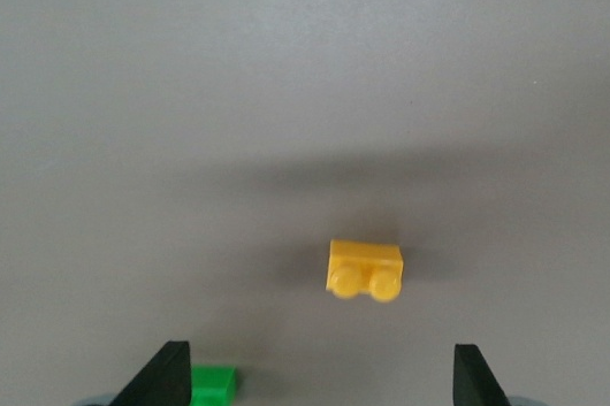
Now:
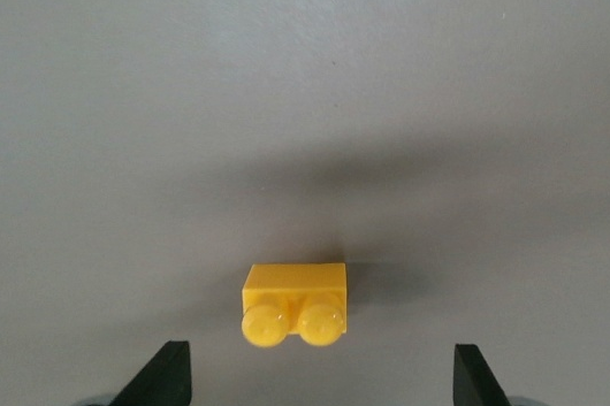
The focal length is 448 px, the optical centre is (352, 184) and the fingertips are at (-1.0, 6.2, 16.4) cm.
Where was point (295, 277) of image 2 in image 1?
[367, 251]
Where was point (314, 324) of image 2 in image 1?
[381, 285]
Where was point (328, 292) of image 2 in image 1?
[391, 264]
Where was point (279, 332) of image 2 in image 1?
[356, 288]
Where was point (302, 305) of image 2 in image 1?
[372, 271]
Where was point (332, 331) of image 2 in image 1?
[392, 291]
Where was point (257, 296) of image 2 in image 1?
[341, 261]
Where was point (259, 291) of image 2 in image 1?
[342, 258]
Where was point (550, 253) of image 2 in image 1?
[548, 254]
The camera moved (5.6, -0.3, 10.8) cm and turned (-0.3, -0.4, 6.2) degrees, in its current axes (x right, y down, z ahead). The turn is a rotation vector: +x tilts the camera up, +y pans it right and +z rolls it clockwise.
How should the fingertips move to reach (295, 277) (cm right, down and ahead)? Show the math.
In image 1: (367, 251)
Lens distortion: small
Corrected for the turn = (367, 251) rotated by (0.3, 0.4, -6.2) degrees = (377, 246)
Shift in x = 377 − 295 = 82 px
Pixels from centre = 377 − 352 = 25 px
Depth = (focal length × move right − pixels from centre × move ahead) / shift = (448 × 5.6 − 25 × 10.8) / 82 = (2508.8 − 270) / 82 = 2238.8 / 82 = 27.3 cm
Right of the camera = (x − centre x) × depth / focal length = (295 − 352) × 27.3 / 448 = -3.5 cm
Down from the camera = (y − centre y) × depth / focal length = (277 − 184) × 27.3 / 448 = 5.7 cm
From the fingertips = (right, down, depth) − fingertips = (-3.5, 5.7, 27.3) − (-1.0, 6.2, 16.4) = (-2.5, -0.5, 10.9) cm
If I closed now, would that point be between the fingertips? no
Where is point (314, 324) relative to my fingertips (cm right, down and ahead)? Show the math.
In image 1: (381, 285)
Lens distortion: small
Corrected for the turn = (381, 285) rotated by (0.3, 0.4, -6.2) degrees = (395, 279)
Shift in x = 395 − 314 = 81 px
Pixels from centre = 395 − 352 = 43 px
Depth = (focal length × move right − pixels from centre × move ahead) / shift = (448 × 5.6 − 43 × 10.8) / 81 = (2508.8 − 464.4) / 81 = 2044.4 / 81 = 25.2 cm
Right of the camera = (x − centre x) × depth / focal length = (314 − 352) × 25.2 / 448 = -2.1 cm
Down from the camera = (y − centre y) × depth / focal length = (324 − 184) × 25.2 / 448 = 7.9 cm
From the fingertips = (right, down, depth) − fingertips = (-2.1, 7.9, 25.2) − (-1.0, 6.2, 16.4) = (-1.1, 1.7, 8.8) cm
If I closed now, would that point be between the fingertips? no
